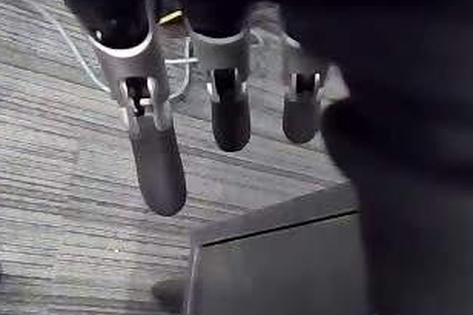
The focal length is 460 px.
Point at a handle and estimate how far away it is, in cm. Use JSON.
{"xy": [155, 146], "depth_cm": 15.1}
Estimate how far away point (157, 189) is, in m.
0.164
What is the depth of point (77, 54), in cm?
61.0
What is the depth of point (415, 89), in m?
0.051
